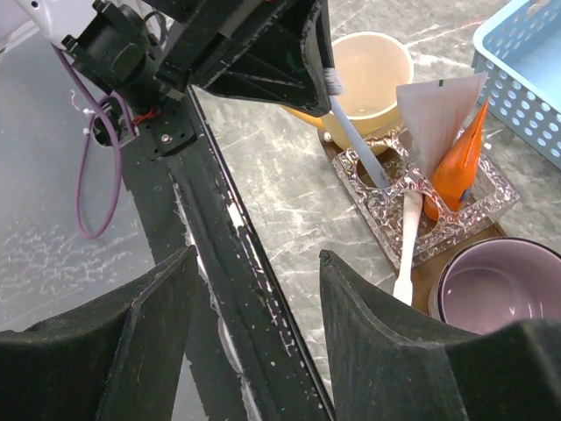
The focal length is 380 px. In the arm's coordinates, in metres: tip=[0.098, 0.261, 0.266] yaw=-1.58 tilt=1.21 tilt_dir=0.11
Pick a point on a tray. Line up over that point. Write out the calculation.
Tray: at (554, 44)
Going straight down, the gripper lands at: (342, 304)
Offset right in the image ≈ 0.235 m
Offset up in the image ≈ 0.256 m
Image right, in the arm's axes = (cos(yaw), sin(yaw)) = (cos(-1.58), sin(-1.58)) = (-0.009, -1.000)
Image up, in the arm's axes = (-sin(yaw), cos(yaw)) = (1.000, -0.009)
Move = offset right · image right + offset up · image up = 0.235 · (-0.009, -1.000) + 0.256 · (1.000, -0.009) = (0.254, -0.237) m
Target = tip + move = (0.098, 0.261) + (0.254, -0.237) = (0.352, 0.024) m
Length of the move = √(0.254² + (-0.237)²) = 0.347 m
Lined up already (within 0.02 m)? 0.347 ≥ 0.02, so no
